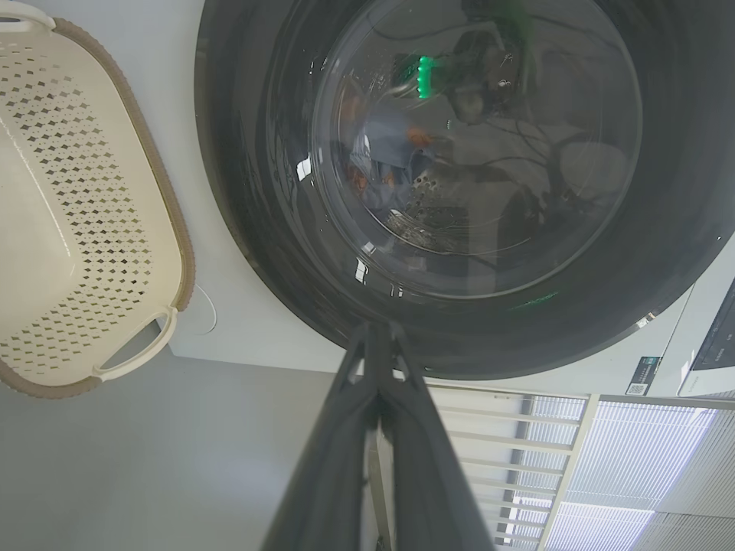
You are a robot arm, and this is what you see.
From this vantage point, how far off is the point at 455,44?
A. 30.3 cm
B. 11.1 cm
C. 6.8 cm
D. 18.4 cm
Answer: A
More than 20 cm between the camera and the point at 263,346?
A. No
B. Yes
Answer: B
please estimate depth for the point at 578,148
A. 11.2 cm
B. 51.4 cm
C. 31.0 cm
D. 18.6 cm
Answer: C
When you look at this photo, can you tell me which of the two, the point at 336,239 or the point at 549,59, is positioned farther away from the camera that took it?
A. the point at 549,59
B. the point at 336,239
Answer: B
